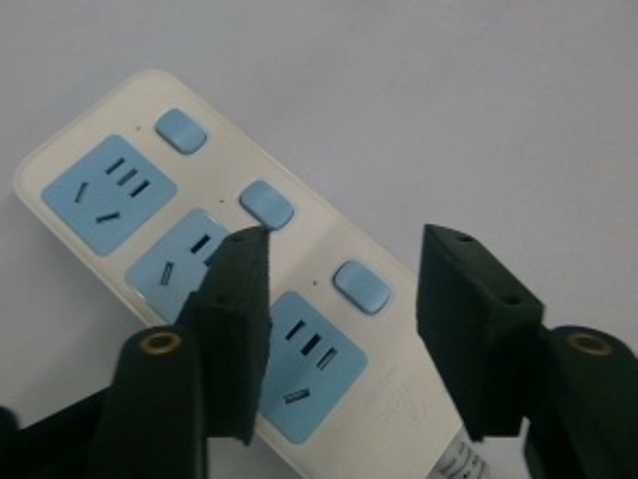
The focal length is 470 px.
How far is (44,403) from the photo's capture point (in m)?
0.16

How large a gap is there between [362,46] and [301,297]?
133mm

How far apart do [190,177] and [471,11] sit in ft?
0.56

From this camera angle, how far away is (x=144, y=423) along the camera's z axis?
0.06 m

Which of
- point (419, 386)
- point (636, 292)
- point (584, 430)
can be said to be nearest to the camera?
point (584, 430)

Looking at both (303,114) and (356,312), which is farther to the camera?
(303,114)

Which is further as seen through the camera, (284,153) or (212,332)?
(284,153)

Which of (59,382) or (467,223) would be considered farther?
(467,223)

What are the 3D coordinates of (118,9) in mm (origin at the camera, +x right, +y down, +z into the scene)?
(-95, -109, 218)

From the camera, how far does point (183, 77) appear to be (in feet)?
0.69

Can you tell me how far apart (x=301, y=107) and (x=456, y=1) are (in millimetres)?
103

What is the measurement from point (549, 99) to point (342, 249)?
5.33 inches

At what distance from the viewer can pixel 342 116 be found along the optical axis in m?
0.21

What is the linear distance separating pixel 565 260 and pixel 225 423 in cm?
17.0

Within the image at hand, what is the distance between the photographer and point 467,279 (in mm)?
81

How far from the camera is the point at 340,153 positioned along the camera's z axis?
0.673 ft

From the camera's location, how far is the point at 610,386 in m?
0.06

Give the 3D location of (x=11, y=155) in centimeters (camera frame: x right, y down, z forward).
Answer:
(-12.8, -3.5, 19.1)

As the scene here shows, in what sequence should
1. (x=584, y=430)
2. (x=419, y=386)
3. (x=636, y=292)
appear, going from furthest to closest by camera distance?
(x=636, y=292) > (x=419, y=386) > (x=584, y=430)

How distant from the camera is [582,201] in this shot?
0.21 metres

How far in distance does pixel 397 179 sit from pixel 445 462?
0.11 meters

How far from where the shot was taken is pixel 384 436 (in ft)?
0.47

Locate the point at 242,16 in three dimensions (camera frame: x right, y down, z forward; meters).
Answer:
(-0.037, -0.107, 0.224)
